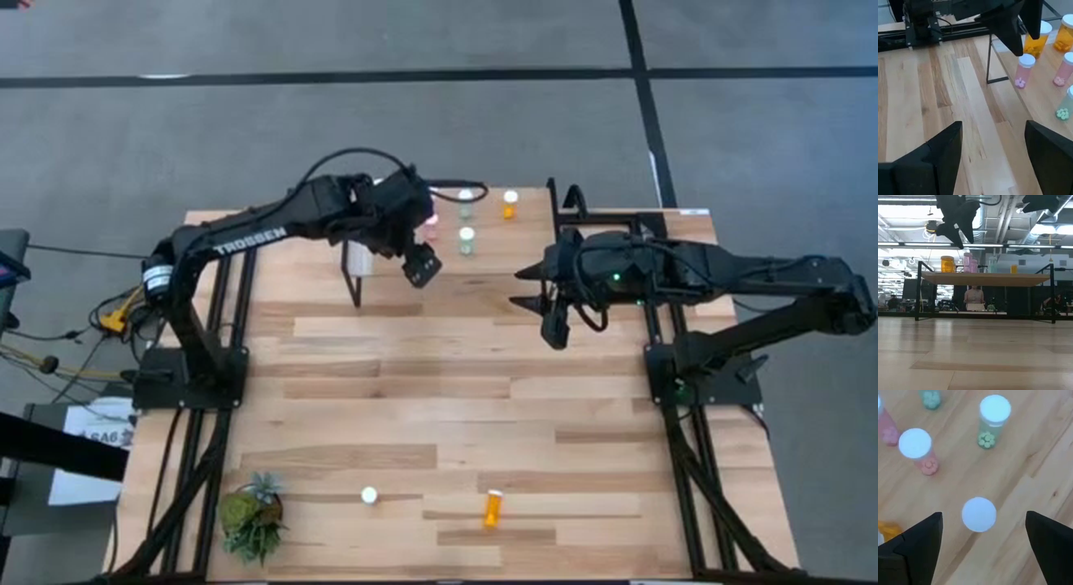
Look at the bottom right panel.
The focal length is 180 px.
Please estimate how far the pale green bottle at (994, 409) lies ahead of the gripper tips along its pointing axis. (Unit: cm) Looks like 6.4 cm.
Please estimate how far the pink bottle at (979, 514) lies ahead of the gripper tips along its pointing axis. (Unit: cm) Looks like 2.0 cm.
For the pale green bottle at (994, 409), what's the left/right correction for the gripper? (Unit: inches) 0.5 in right or so.
